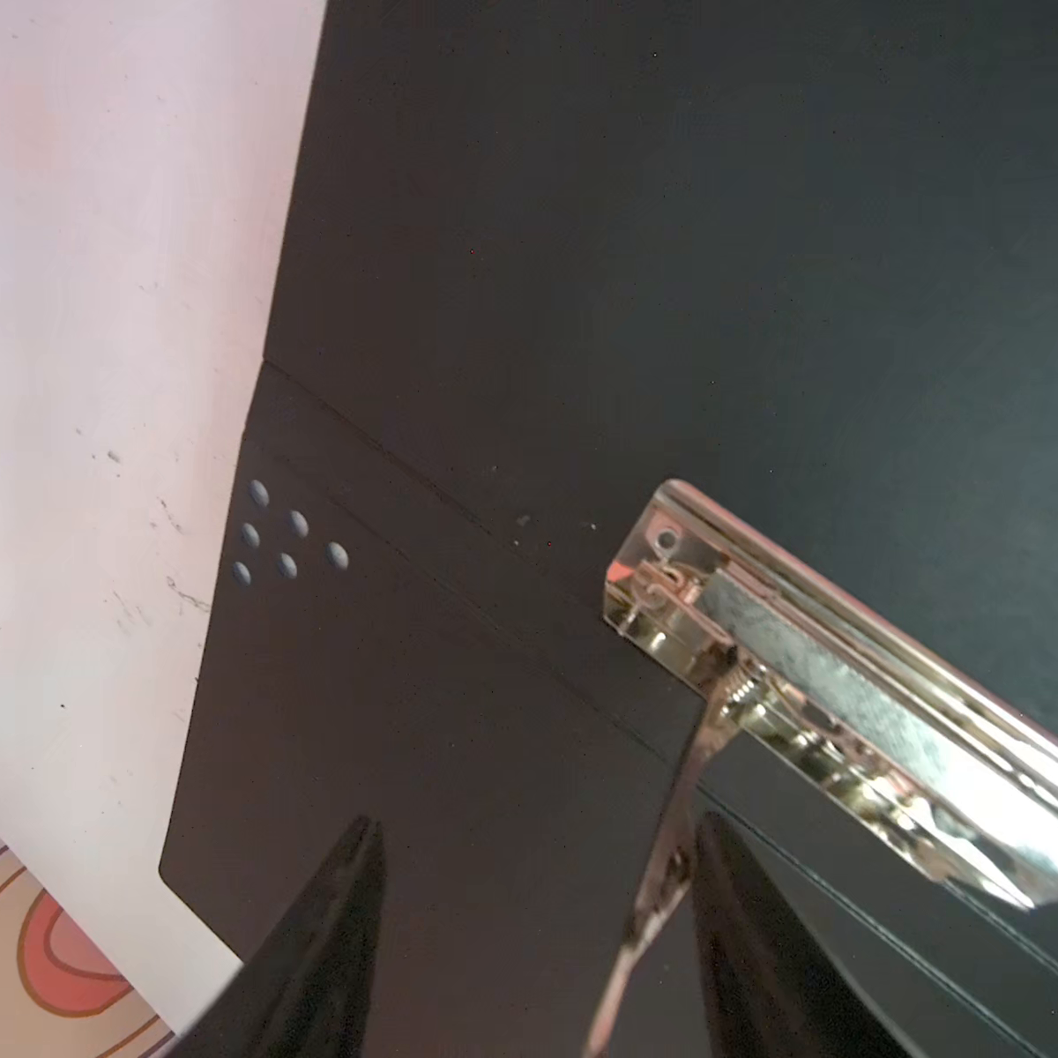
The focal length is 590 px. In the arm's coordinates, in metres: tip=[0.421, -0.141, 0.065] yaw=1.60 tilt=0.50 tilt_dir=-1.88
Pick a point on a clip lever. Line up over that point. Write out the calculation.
Clip lever: pixel (674, 826)
Going straight down, the gripper lands at: (622, 690)
Offset right in the image ≈ 0.014 m
Offset up in the image ≈ -0.031 m
Image right, in the arm's axes = (cos(yaw), sin(yaw)) = (cos(1.60), sin(1.60)) = (-0.029, 1.000)
Image up, in the arm's axes = (-sin(yaw), cos(yaw)) = (-1.000, -0.029)
Move = offset right · image right + offset up · image up = 0.014 · (-0.029, 1.000) + (-0.031) · (-1.000, -0.029) = (0.031, 0.015) m
New position = tip + move = (0.421, -0.141) + (0.031, 0.015) = (0.452, -0.126) m
Length of the move = √(0.031² + 0.015²) = 0.034 m
Lined up already (within 0.02 m)? 0.034 ≥ 0.02, so no
